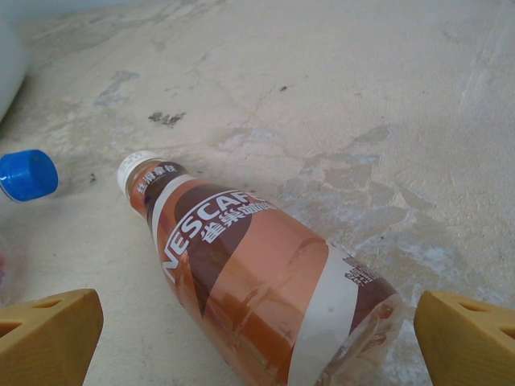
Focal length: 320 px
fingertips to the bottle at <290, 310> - 10 millimeters
